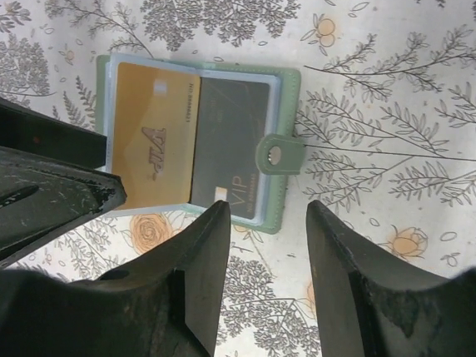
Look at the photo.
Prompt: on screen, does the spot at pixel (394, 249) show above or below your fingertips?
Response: Below

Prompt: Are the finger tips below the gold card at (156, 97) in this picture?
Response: Yes

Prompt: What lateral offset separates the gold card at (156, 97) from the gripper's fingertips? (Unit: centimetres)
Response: 7.0 centimetres left

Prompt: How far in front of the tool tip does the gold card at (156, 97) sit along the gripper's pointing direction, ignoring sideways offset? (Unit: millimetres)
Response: Around 94 millimetres

